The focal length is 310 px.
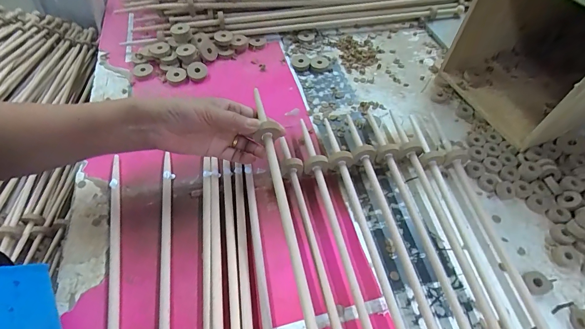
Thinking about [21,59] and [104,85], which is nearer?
[104,85]

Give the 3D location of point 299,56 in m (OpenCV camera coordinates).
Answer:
(0.013, -0.203, 0.585)

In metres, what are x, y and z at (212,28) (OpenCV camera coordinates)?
(-0.151, -0.256, 0.587)

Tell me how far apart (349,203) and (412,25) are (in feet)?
1.420

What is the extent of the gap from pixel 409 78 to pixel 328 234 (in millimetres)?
331

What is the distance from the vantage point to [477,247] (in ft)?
1.233

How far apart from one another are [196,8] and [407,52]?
1.347 ft

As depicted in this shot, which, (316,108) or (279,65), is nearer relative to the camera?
(316,108)

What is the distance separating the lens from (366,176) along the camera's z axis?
1.418ft

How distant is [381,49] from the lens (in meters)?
0.587

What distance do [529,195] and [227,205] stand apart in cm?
39.4

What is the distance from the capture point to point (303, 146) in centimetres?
46.3

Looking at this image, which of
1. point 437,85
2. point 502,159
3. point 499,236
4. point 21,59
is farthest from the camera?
point 21,59

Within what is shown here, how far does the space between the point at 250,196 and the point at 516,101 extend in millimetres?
438

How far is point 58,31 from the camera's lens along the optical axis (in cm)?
87.2

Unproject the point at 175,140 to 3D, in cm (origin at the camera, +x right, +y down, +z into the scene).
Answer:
(-13.4, -2.8, 35.9)

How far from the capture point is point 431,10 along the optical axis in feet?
1.978

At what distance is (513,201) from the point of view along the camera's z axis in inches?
16.10

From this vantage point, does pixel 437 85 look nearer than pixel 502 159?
No

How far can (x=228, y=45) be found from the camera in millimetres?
583

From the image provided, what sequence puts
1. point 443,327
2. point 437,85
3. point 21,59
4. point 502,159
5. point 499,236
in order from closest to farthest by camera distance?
point 443,327 → point 499,236 → point 502,159 → point 437,85 → point 21,59

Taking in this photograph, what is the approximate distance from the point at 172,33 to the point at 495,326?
2.119 ft

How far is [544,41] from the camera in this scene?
543mm
